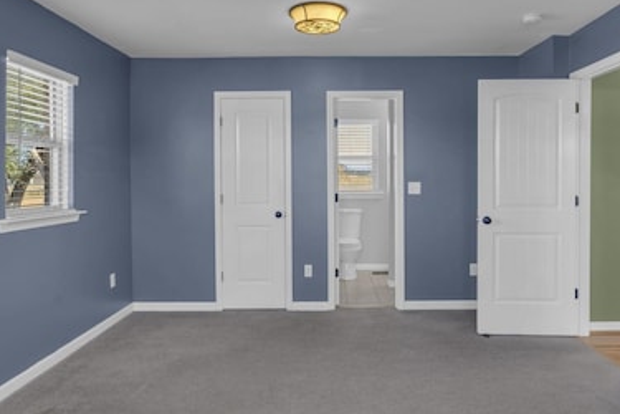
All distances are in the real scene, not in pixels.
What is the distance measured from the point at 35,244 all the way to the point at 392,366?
2.47 metres

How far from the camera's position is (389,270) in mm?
6146

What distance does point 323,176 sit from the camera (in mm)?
4731

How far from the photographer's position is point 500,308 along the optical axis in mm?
3940

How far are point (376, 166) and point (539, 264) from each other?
3.14m

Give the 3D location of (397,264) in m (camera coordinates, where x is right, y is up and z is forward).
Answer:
(0.85, -0.54, 4.77)

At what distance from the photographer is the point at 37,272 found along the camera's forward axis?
10.9ft

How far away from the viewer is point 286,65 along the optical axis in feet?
15.4

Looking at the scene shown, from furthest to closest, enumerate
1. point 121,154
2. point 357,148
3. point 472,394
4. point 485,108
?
1. point 357,148
2. point 121,154
3. point 485,108
4. point 472,394

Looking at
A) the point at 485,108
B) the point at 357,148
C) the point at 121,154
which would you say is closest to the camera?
the point at 485,108

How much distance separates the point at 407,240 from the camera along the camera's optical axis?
475 cm

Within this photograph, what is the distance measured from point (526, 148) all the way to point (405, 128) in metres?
1.21

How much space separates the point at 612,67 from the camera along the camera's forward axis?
3.27m

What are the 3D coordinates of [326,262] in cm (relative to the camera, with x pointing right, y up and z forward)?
(17, -52, 479)

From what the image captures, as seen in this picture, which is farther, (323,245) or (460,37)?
(323,245)

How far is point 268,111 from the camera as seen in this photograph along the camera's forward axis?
472cm

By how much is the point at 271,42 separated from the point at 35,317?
268cm

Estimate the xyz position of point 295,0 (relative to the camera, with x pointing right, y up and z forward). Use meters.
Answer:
(-0.09, 1.34, 3.14)

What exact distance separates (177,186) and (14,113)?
1.81 metres

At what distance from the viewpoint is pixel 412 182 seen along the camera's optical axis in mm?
4721

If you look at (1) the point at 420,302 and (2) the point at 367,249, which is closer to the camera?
(1) the point at 420,302

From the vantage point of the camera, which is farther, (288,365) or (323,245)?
(323,245)

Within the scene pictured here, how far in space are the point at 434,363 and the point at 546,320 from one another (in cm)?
115
